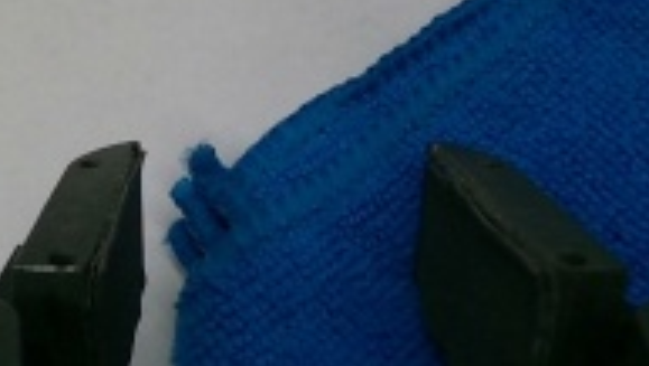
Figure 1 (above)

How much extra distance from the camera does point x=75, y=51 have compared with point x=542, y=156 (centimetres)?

2.8 cm

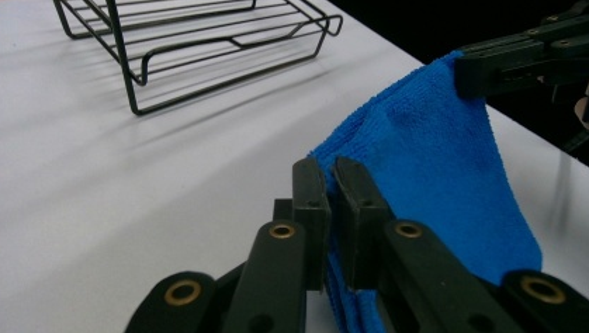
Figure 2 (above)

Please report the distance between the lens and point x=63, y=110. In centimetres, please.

20.1 cm

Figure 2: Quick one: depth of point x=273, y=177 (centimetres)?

21.0 cm

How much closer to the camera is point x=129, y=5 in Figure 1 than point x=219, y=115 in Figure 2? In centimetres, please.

9.9 cm

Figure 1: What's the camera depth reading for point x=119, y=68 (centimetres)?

13.0 cm

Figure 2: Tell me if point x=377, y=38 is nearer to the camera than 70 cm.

yes

